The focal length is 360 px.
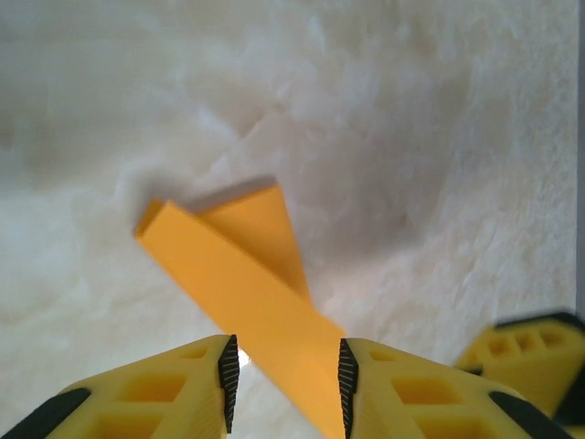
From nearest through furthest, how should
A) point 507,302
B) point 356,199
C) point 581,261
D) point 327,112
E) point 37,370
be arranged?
point 37,370 < point 327,112 < point 356,199 < point 507,302 < point 581,261

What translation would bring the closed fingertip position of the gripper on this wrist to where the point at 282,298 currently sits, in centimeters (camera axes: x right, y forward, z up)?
(-0.2, 7.0, 0.0)

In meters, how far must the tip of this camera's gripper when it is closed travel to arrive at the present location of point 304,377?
0.111

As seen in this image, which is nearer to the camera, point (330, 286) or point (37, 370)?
point (37, 370)

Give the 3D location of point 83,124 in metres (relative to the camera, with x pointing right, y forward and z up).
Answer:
(-0.079, 0.139, 0.038)

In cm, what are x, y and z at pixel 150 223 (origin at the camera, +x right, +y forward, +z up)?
(-5.7, 15.1, 0.0)

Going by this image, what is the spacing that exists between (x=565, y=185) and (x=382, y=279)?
368 millimetres

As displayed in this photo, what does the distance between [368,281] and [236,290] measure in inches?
4.60

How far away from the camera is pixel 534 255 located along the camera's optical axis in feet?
1.381

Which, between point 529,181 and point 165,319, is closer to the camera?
point 165,319

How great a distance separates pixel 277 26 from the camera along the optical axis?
0.187m

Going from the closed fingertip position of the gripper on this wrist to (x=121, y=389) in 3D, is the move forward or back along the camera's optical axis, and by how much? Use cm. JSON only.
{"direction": "back", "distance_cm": 2.9}

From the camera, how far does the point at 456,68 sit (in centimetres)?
28.9

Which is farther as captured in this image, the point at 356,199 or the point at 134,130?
the point at 356,199

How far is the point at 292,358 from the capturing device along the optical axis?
0.605 ft

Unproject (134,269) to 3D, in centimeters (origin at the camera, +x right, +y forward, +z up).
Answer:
(-6.6, 15.6, -2.0)

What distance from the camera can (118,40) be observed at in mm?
144

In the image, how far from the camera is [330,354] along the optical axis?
18.0 centimetres

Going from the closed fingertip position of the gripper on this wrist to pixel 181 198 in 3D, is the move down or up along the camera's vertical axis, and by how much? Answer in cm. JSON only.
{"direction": "up", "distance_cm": 4.5}

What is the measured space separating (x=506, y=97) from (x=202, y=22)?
31.2 cm

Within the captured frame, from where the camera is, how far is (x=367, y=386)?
0.070 metres

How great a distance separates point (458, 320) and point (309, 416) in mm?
183

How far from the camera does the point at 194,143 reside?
6.56 inches

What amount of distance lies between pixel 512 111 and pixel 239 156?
0.312 metres

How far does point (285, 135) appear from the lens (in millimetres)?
196

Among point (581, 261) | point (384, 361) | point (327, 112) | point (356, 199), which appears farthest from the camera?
point (581, 261)

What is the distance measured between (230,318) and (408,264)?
0.517ft
